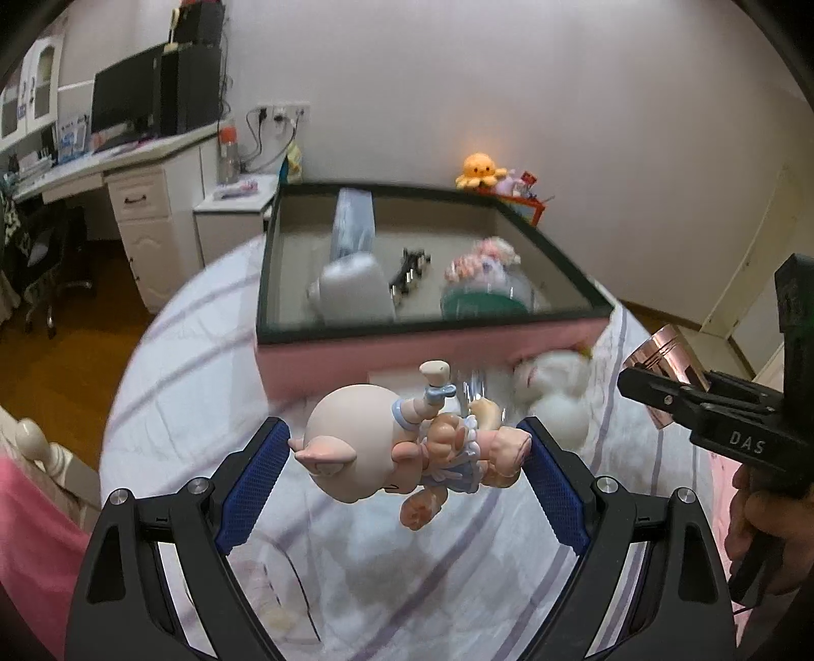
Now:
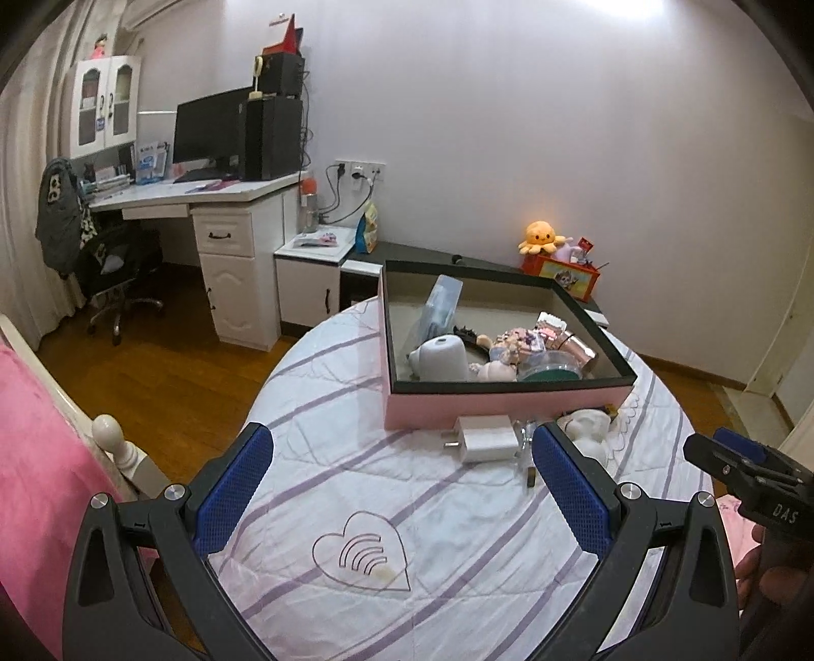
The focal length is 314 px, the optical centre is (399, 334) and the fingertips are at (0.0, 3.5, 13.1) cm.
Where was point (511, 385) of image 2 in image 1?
[439, 323]
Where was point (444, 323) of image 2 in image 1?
[357, 248]
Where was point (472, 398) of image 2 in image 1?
[384, 344]
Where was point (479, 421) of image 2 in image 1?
[400, 377]
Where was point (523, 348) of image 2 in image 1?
[460, 276]
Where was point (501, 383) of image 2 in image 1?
[428, 322]
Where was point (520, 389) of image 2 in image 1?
[452, 327]
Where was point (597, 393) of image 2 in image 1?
[562, 330]
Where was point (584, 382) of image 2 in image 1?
[540, 315]
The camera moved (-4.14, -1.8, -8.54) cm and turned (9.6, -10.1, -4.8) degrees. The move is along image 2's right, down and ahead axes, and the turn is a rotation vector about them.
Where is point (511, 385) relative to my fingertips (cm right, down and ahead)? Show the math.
Same point in image 1: (439, 323)
Lens distortion: too large to triangulate
Depth by eye ≈ 25.2 cm
Right of the camera ≈ 9.4 cm
Down from the camera ≈ 4.3 cm
Offset = (right, down, depth) − fingertips = (9.4, 4.3, 25.2) − (0.0, 3.5, 13.1) = (9.4, 0.8, 12.1) cm
If I closed now, would that point be between the fingertips? no
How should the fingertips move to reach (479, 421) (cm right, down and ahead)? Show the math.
Same point in image 1: (400, 377)
Lens distortion: too large to triangulate
Depth by eye ≈ 26.3 cm
Right of the camera ≈ 7.0 cm
Down from the camera ≈ 7.6 cm
Offset = (right, down, depth) − fingertips = (7.0, 7.6, 26.3) − (0.0, 3.5, 13.1) = (7.0, 4.1, 13.2) cm
If I closed now, would that point be between the fingertips? no
